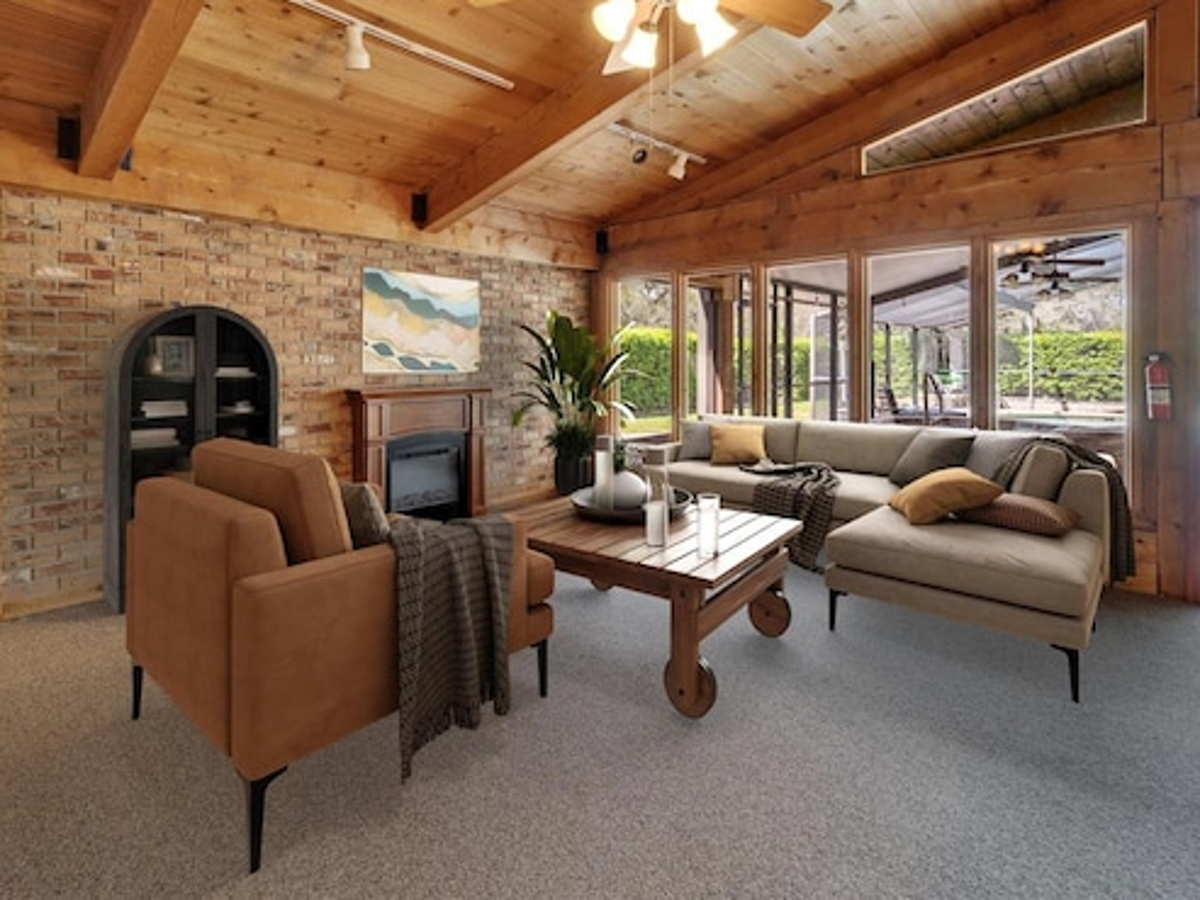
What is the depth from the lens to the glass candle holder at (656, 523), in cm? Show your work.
Edges: (657, 499), (657, 548)
Actual size parallel to the image plane ≈ 20.6 cm
Size in the image = 548 − 499 = 49 px
Focal length ≈ 680 px
Depth = focal length × actual size / size in the image = 680 × 20.6 / 49 = 285.9 cm
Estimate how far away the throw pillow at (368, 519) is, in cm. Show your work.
Edges: (356, 481), (373, 546)
Actual size parallel to the image plane ≈ 21.6 cm
Size in the image = √((373 − 356)² + (546 − 481)²) = 67 px
Depth = focal length × actual size / size in the image = 680 × 21.6 / 67 = 219.2 cm
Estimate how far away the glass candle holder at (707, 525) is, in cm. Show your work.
Edges: (709, 494), (707, 557)
Actual size parallel to the image plane ≈ 26.8 cm
Size in the image = √((709 − 707)² + (557 − 494)²) = 63 px
Depth = focal length × actual size / size in the image = 680 × 26.8 / 63 = 289.3 cm
